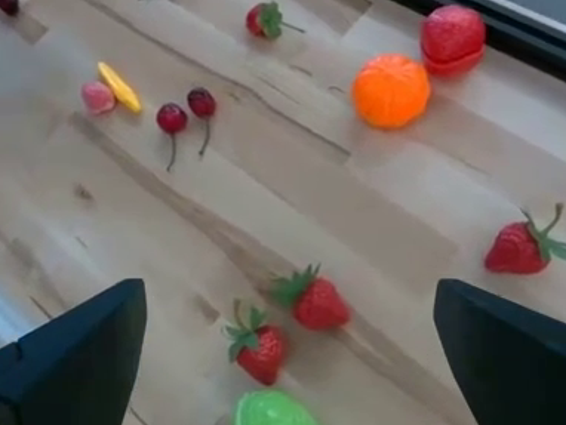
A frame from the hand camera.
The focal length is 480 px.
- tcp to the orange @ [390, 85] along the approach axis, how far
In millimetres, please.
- roughly 235 mm
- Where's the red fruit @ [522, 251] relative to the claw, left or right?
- right
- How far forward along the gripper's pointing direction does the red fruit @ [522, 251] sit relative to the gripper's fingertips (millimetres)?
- roughly 156 mm
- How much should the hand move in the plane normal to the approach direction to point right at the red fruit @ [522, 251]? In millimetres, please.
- right 141 mm, down 60 mm
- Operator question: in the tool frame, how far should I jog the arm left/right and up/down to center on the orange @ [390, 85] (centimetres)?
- right 7.6 cm, up 2.5 cm
